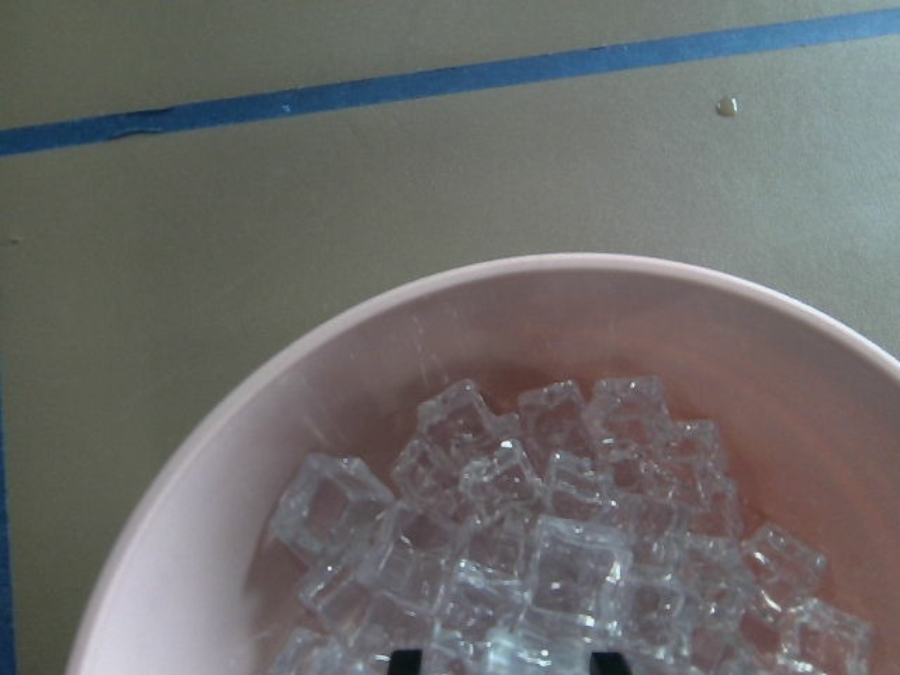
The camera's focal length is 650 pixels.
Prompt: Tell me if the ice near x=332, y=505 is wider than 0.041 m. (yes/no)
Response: No.

